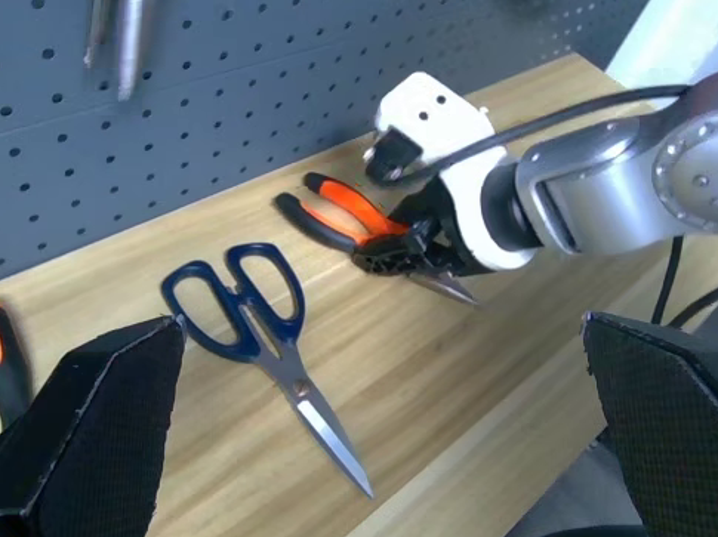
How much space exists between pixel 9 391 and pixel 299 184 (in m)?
0.240

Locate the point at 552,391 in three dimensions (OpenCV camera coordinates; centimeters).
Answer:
(12.2, 7.8, 37.2)

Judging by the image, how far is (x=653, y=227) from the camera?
0.271 m

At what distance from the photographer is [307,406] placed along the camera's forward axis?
32.3cm

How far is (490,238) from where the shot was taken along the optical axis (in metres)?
0.332

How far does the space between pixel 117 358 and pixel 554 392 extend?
0.339m

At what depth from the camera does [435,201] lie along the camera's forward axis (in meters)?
0.342

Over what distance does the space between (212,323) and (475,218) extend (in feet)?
0.546

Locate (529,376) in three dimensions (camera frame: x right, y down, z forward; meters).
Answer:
(0.108, 0.069, 0.375)

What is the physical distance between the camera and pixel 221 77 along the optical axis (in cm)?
34.5

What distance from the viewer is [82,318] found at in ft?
1.087

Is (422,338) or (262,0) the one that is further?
(422,338)

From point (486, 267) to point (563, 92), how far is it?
34.6cm

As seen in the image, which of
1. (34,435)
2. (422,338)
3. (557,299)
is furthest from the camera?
(557,299)

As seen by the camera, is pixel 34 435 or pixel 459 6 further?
pixel 459 6

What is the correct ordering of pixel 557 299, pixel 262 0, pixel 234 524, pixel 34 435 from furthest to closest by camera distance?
pixel 557 299
pixel 262 0
pixel 234 524
pixel 34 435

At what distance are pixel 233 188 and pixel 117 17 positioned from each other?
16.7 centimetres

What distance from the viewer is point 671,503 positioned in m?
0.079

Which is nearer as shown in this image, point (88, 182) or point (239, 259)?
point (88, 182)

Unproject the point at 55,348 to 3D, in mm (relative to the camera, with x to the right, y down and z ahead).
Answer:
(-170, 45, 316)

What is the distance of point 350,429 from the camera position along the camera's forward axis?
32.6cm

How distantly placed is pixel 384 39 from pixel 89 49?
0.217 m

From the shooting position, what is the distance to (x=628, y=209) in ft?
0.884
